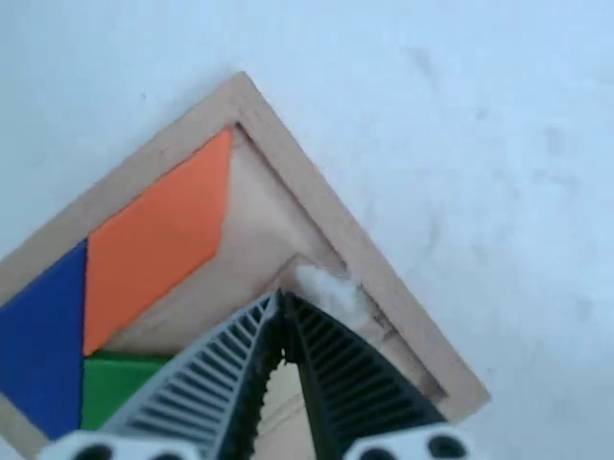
What's the depth to the spot at pixel (139, 23) in millimeters? Answer: approximately 117 millimetres
Measure the spot at pixel (242, 127) to the square wooden tray seen at (317, 205), straight line. Measure in millimeters. Answer: approximately 30 millimetres
what's the real distance the spot at pixel (316, 139) to the orange parallelogram seen at (157, 240)
Measure in millimeters. Answer: approximately 53 millimetres
